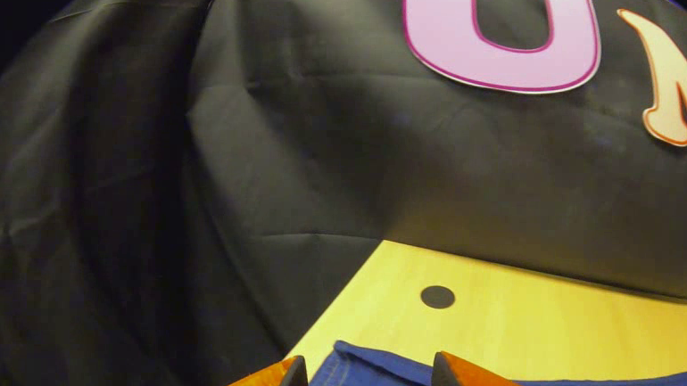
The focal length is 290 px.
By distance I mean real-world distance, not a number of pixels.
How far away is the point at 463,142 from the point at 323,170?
287mm

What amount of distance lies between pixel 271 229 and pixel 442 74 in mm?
523

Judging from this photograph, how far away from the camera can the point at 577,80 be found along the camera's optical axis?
291 mm

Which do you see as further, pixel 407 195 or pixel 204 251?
pixel 204 251

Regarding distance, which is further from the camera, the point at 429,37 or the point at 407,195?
the point at 407,195

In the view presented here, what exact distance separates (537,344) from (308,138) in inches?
23.08

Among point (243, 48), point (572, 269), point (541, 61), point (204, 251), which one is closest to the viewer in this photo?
point (541, 61)

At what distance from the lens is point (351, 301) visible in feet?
1.216

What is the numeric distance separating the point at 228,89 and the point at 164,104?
6.13 inches

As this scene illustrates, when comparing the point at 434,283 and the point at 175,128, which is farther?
the point at 175,128

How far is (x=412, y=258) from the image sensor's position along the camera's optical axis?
1.537 feet

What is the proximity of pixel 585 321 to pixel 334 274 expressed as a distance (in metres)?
0.541

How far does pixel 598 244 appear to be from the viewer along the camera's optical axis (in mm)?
362

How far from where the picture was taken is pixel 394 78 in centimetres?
45.9

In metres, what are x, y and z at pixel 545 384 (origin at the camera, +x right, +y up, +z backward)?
(0.224, -0.230, -0.185)

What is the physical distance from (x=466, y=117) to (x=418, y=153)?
0.114 m

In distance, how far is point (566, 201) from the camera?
37.9 cm

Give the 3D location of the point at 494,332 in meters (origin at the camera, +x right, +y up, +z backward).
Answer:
(0.200, -0.203, -0.294)

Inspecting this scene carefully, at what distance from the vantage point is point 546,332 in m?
0.281

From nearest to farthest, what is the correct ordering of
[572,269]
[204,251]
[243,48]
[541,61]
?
1. [541,61]
2. [572,269]
3. [243,48]
4. [204,251]

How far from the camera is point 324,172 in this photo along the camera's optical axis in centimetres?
59.6

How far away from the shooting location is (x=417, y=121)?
0.470 metres

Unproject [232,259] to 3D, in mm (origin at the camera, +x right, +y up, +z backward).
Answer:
(-316, -201, -739)
